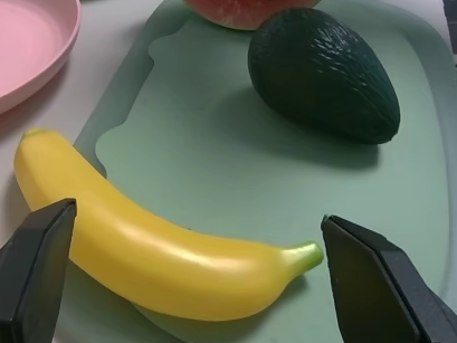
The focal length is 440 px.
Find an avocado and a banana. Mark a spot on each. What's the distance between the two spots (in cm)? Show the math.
Avocado: at (315, 72), depth ≈ 23.3 cm
Banana: at (177, 270), depth ≈ 17.0 cm
Difference across the image ≈ 12.2 cm
Depth difference = 23.3 − 17.0 = 6.3 cm
Distance = √(difference across the image² + depth difference²) = √(12.2² + 6.3²) = 13.7 cm
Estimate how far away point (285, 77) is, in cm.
23.8
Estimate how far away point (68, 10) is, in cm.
32.2
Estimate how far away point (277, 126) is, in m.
0.264
